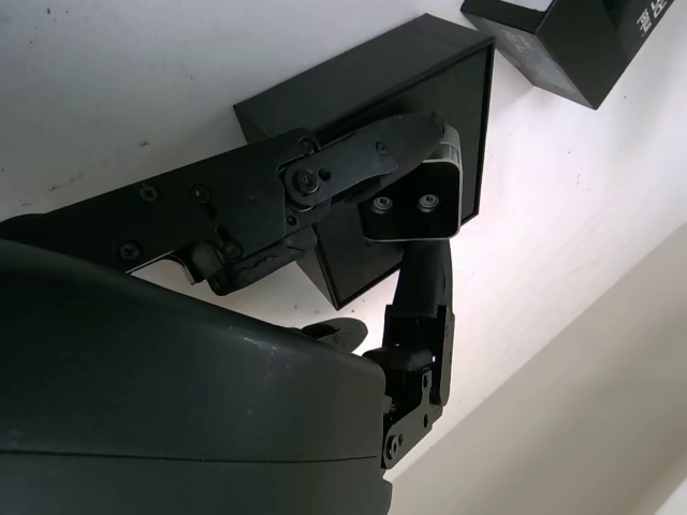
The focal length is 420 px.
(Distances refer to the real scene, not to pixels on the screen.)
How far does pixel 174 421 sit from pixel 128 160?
0.336 ft

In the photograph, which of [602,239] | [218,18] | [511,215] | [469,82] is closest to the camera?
[218,18]

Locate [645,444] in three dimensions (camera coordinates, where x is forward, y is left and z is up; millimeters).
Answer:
(764, -536, -340)

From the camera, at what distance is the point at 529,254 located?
1.245ft

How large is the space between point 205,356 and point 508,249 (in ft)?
1.050

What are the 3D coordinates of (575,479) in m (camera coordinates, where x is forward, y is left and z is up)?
(0.759, -0.406, -0.401)

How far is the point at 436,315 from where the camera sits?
13.8cm

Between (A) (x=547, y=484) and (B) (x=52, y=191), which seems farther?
(A) (x=547, y=484)

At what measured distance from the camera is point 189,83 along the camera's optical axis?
129 mm

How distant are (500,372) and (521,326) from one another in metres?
0.110

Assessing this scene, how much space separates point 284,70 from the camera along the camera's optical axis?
144mm

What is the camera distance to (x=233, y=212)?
0.083 m

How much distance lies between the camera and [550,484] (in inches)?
30.01

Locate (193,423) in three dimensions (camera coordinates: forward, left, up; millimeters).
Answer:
(60, 23, -23)

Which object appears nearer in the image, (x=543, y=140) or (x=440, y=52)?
(x=440, y=52)

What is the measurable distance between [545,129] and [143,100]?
23.8cm

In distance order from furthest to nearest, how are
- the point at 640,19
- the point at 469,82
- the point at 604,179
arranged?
the point at 604,179
the point at 640,19
the point at 469,82

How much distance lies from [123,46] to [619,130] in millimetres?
359

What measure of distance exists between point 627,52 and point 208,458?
0.775 feet

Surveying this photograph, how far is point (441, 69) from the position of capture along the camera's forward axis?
136 millimetres

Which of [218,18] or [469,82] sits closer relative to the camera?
[218,18]

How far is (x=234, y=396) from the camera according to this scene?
6.4 centimetres

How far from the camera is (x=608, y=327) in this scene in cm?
89.1
